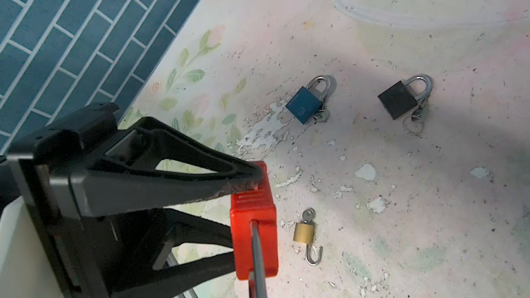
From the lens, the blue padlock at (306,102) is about three hundred eighty-eight millimetres away.
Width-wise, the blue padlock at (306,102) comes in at fifty-seven millimetres.
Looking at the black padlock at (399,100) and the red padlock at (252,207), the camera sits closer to the red padlock.
